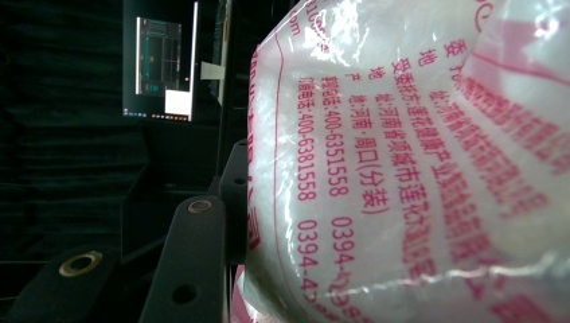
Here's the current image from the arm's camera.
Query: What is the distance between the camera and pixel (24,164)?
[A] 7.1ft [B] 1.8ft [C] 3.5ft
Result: [A]
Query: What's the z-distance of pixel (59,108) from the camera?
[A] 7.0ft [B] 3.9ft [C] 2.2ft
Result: [A]
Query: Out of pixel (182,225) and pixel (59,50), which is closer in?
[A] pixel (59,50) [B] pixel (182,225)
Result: [B]
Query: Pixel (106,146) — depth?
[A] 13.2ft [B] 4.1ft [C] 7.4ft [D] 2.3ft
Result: [C]
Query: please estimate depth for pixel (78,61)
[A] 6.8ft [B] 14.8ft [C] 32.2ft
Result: [A]
